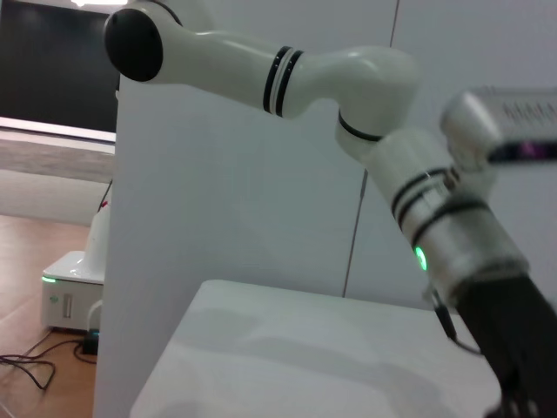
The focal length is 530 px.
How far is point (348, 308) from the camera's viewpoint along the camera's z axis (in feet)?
2.571

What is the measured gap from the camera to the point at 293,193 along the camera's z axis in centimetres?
81.7

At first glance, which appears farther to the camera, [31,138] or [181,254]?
[31,138]

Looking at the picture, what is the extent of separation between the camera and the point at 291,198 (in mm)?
819

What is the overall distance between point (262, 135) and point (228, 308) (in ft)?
0.876

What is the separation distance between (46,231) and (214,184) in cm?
309.8

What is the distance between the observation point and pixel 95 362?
79.79 inches

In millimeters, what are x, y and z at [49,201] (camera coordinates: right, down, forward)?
(-1865, -72, 4212)

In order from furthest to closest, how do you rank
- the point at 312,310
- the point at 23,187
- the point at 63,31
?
the point at 63,31, the point at 23,187, the point at 312,310

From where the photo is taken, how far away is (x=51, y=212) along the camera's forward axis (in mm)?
3931

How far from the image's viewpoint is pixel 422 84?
2.565ft

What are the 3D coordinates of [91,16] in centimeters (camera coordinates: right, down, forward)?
(-218.7, -219.9, 603.9)

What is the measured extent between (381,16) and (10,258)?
9.236ft

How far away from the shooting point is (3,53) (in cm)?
616.2

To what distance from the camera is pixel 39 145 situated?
6499mm

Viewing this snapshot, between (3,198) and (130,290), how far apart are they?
377.8cm

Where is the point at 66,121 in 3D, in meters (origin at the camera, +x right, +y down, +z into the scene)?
(-2.592, -1.062, 6.320)

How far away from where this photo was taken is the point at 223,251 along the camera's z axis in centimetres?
84.2

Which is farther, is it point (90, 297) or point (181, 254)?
point (90, 297)

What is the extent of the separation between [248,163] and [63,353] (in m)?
1.609

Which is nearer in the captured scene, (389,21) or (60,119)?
(389,21)

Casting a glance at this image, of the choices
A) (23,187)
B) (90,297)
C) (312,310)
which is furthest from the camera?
(23,187)

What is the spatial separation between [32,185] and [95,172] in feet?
3.053
